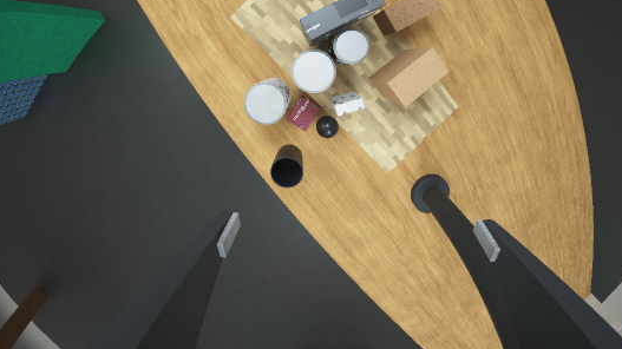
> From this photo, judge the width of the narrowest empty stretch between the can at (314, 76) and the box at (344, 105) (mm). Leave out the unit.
31
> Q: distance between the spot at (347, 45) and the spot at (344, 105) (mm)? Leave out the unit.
99
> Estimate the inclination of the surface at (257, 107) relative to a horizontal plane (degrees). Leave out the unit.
0
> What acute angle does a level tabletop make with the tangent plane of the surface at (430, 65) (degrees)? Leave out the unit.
0
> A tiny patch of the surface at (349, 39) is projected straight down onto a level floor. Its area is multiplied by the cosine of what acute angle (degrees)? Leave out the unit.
0
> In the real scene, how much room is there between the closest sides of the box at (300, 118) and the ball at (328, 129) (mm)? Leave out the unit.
9
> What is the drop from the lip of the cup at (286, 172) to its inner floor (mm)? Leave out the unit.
85
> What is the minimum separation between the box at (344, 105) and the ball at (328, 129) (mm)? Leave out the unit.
15
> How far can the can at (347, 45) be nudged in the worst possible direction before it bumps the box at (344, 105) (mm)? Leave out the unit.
56
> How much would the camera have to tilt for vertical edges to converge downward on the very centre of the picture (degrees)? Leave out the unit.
22
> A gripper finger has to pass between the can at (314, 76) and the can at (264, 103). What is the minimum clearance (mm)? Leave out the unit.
21
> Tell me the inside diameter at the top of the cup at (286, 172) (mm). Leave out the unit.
54
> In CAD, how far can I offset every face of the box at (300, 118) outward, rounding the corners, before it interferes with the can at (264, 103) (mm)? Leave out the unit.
12
